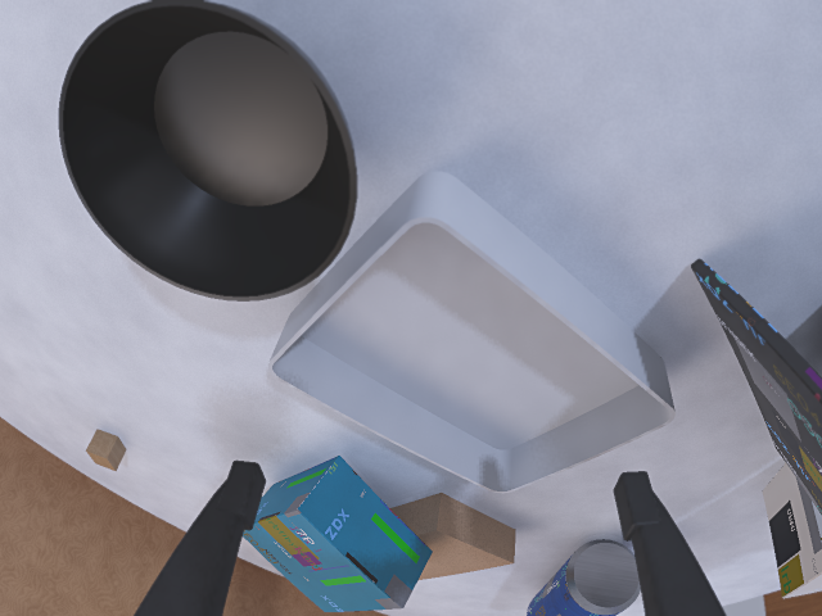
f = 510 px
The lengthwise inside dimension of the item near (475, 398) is 11.5 centimeters.
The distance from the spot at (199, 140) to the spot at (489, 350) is 11.9 centimeters.
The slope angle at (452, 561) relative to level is 0 degrees.
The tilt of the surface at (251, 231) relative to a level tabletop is 60 degrees.
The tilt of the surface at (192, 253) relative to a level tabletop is 65 degrees.
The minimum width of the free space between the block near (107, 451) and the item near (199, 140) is 22.9 centimeters.
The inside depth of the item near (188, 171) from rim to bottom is 2.6 centimeters.
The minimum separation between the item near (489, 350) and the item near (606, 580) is 12.2 centimeters.
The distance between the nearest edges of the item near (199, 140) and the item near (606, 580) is 26.0 centimeters.
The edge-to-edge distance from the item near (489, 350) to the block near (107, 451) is 20.4 centimeters.
